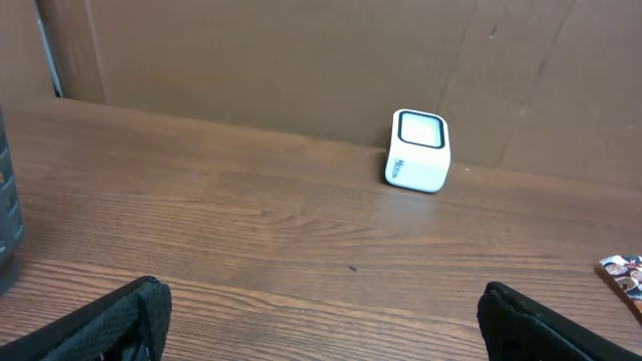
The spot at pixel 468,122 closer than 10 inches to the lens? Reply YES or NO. NO
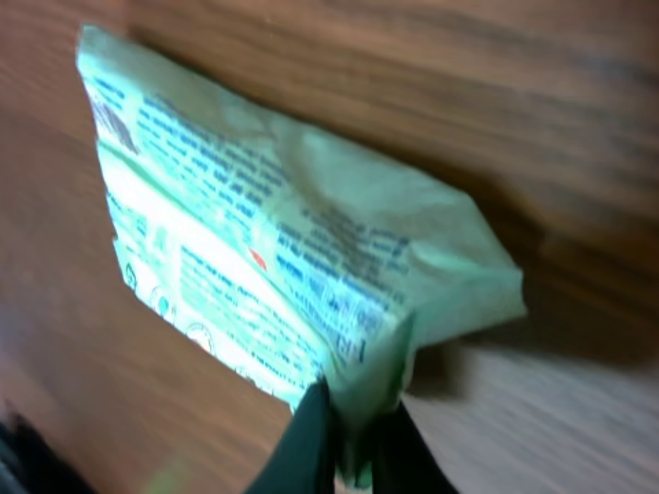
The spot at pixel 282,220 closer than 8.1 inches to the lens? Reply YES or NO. YES
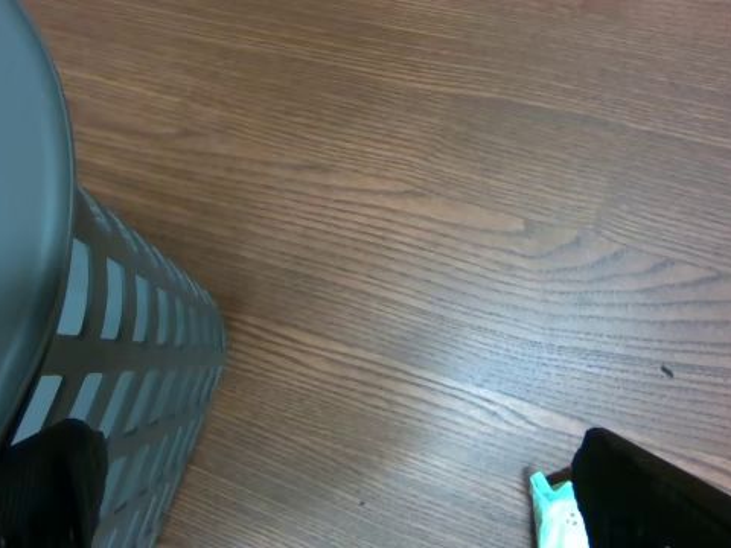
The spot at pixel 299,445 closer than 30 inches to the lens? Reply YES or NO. YES
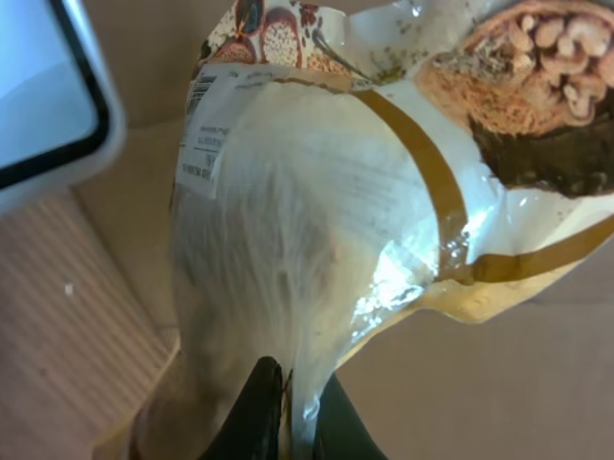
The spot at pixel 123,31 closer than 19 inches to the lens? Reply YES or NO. YES
